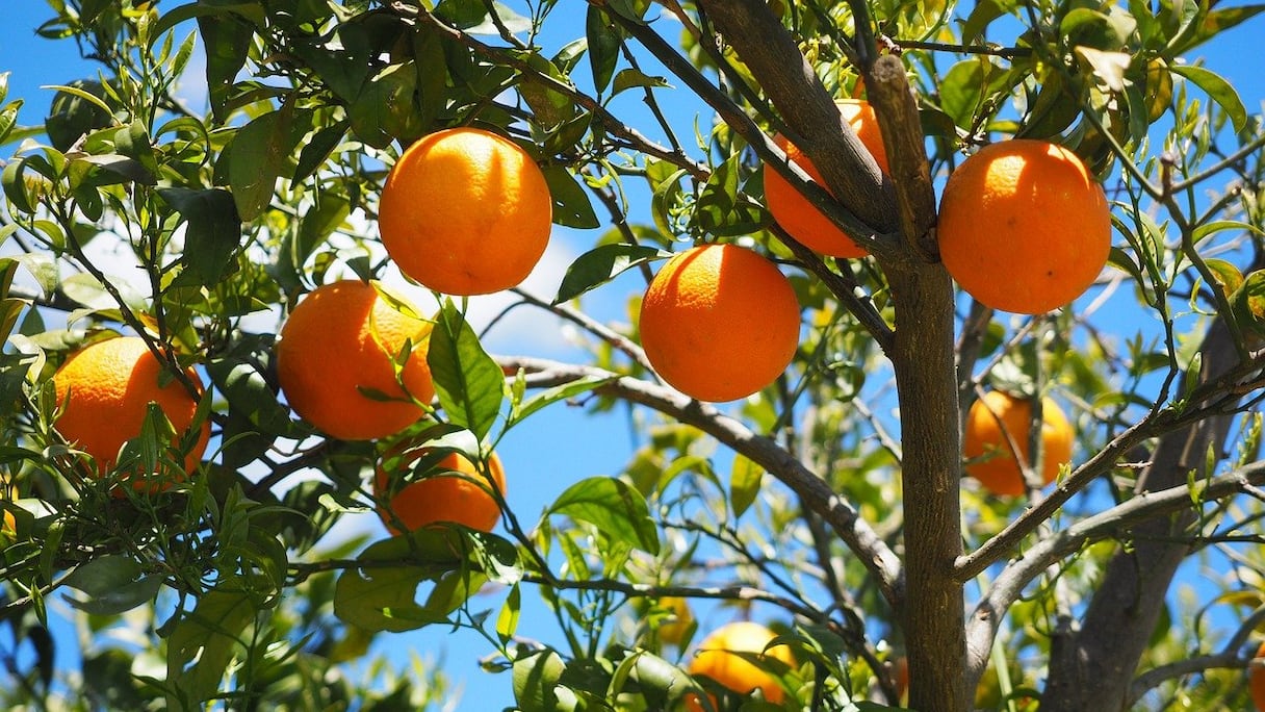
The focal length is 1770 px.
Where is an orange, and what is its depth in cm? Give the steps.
Position in the image: (1024, 226)
Opposite edges: (967, 158), (1081, 294)
Size in pixels = √((1081 - 967)² + (294 - 158)²) = 177 px
Actual size ≈ 7.0 cm
Depth = focal length · actual size / size in pixels = 1770 · 7.0 / 177 = 70.0 cm
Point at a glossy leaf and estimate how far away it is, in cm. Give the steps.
Position in the image: (610, 511)
Opposite edges: (566, 490), (657, 535)
Size in pixels = √((657 - 566)² + (535 - 490)²) = 102 px
Actual size ≈ 5.3 cm
Depth = focal length · actual size / size in pixels = 1770 · 5.3 / 102 = 92.0 cm
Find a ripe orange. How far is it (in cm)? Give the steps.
Position in the image: (466, 211)
Opposite edges: (381, 200), (550, 225)
Size in pixels = √((550 - 381)² + (225 - 200)²) = 171 px
Actual size ≈ 7.2 cm
Depth = focal length · actual size / size in pixels = 1770 · 7.2 / 171 = 74.5 cm
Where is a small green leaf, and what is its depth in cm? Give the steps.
Position in the image: (403, 579)
Opposite edges: (334, 607), (467, 560)
Size in pixels = √((467 - 334)² + (607 - 560)²) = 141 px
Actual size ≈ 7.1 cm
Depth = focal length · actual size / size in pixels = 1770 · 7.1 / 141 = 89.1 cm
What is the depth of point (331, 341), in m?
0.859
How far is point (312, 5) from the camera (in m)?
0.741
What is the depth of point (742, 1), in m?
0.723
